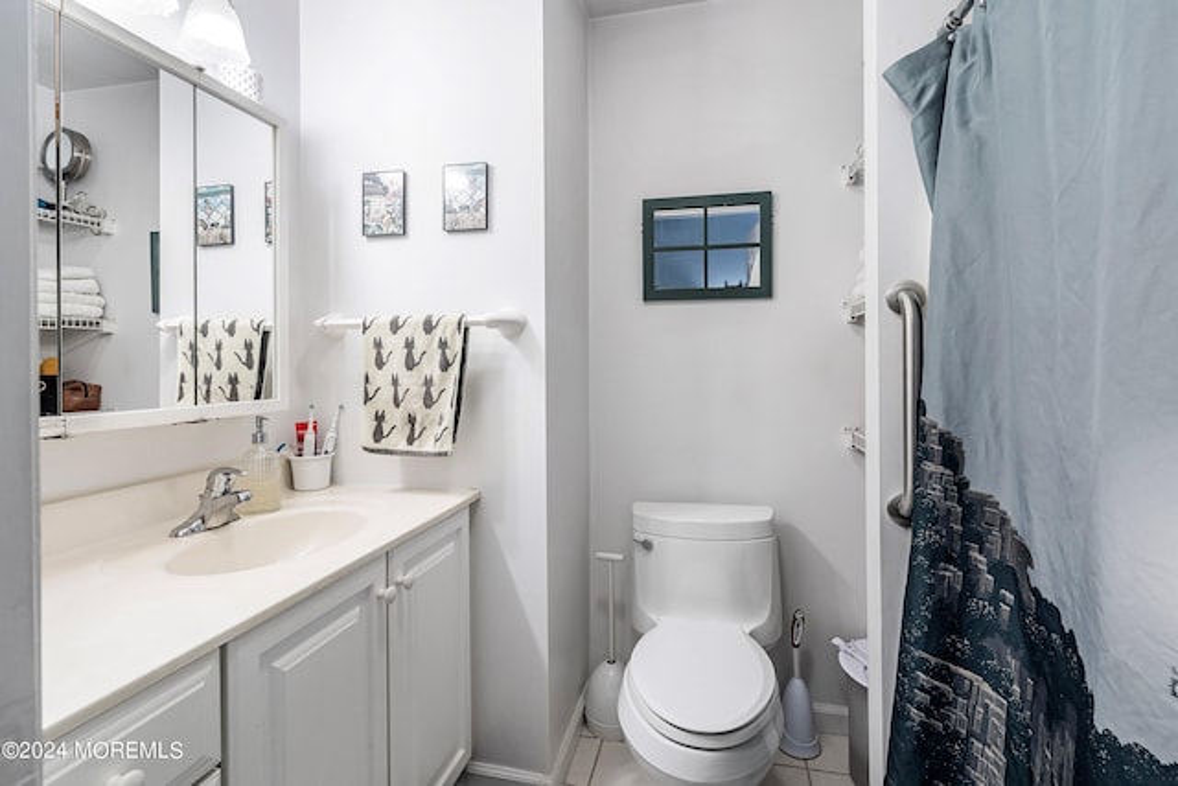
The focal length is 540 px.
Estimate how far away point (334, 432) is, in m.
1.60
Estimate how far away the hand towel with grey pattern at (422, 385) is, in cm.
146.7
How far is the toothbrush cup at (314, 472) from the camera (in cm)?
154.1
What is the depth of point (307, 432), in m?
1.56
